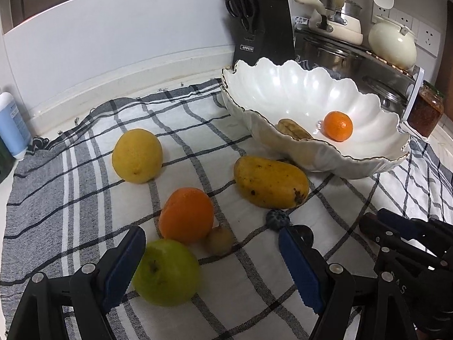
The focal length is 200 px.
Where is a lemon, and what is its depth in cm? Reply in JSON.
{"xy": [137, 155], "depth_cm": 17.8}
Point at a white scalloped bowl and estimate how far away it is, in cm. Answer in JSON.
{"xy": [282, 91], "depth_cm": 32.5}
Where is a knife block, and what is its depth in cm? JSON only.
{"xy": [263, 30], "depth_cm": 33.8}
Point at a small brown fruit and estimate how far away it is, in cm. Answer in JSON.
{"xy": [220, 240], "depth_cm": 14.7}
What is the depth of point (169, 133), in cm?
27.0
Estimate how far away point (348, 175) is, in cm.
16.9
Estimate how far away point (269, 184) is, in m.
0.165
